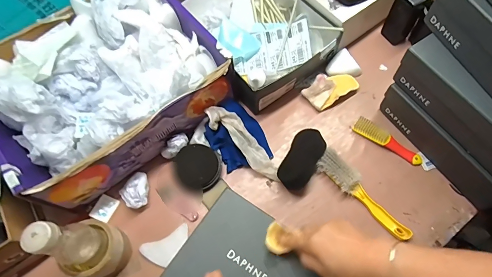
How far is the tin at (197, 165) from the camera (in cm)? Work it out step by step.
Edge pixels: (173, 168), (221, 168)
Physical size parallel to the image plane ≈ 9.4 cm
Apparent size = 221 − 173 = 48 px
Focal length ≈ 320 px
Distance from the camera = focal length × physical size / apparent size = 320 × 9.4 / 48 = 62.7 cm
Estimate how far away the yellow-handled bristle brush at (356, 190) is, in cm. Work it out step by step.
Edge pixels: (321, 156), (408, 239)
Physical size parallel to the image plane ≈ 23.6 cm
Apparent size = √((408 − 321)² + (239 − 156)²) = 120 px
Distance from the camera = focal length × physical size / apparent size = 320 × 23.6 / 120 = 62.9 cm
